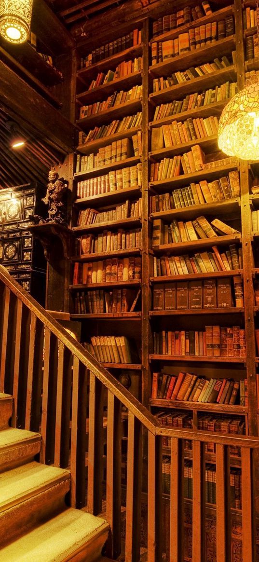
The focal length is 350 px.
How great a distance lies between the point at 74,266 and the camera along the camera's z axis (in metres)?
3.55

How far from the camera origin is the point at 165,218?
3.23m

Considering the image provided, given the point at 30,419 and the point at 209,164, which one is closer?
the point at 30,419

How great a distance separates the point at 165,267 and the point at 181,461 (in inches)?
72.9

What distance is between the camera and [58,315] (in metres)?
3.00

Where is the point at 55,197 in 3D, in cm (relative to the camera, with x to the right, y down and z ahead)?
(-74, -85, 354)

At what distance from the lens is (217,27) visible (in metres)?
3.11

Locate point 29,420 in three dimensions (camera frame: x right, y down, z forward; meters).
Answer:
(-0.56, 0.78, 1.97)

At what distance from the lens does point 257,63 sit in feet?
9.31

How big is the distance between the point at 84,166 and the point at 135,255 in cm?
116

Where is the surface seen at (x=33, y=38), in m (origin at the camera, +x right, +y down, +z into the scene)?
(-0.95, -2.38, 3.45)

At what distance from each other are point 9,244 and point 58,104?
184 cm

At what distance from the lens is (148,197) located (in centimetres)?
323

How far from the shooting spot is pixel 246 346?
8.52 feet

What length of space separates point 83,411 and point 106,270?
173cm

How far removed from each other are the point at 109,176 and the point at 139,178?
0.35 m

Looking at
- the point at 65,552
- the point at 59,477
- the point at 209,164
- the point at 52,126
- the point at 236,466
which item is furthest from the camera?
the point at 52,126

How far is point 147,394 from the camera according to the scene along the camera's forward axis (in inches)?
116

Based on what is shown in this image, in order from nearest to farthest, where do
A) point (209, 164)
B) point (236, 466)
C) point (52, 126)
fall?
1. point (236, 466)
2. point (209, 164)
3. point (52, 126)

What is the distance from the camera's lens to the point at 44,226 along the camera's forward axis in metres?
3.41

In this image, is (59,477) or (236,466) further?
(236,466)

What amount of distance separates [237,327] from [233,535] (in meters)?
1.47

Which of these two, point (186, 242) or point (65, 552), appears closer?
point (65, 552)
